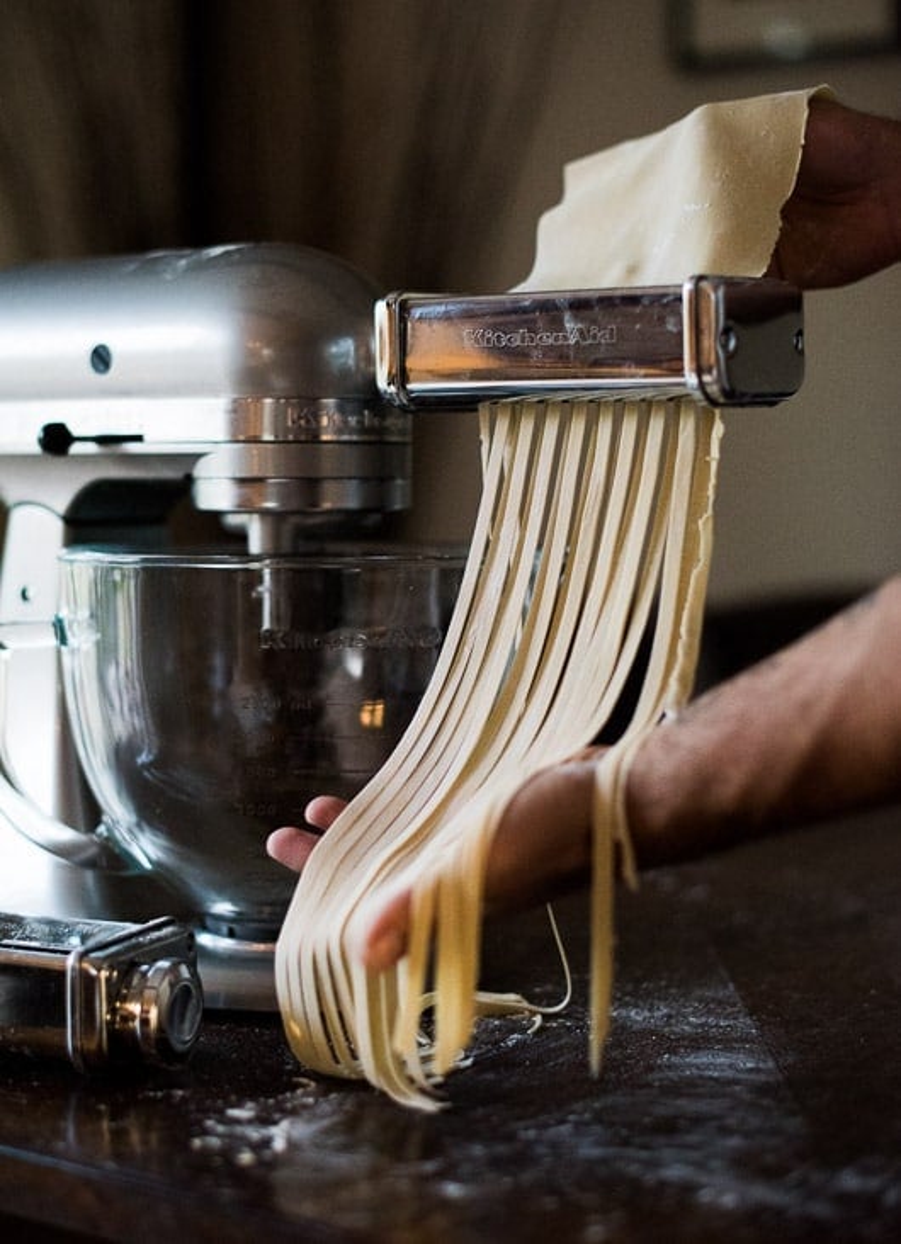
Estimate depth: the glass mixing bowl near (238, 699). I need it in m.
Around 1.51 m.
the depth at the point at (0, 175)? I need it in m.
Around 2.02 m.
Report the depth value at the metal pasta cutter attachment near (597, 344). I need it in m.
Around 1.38 m.
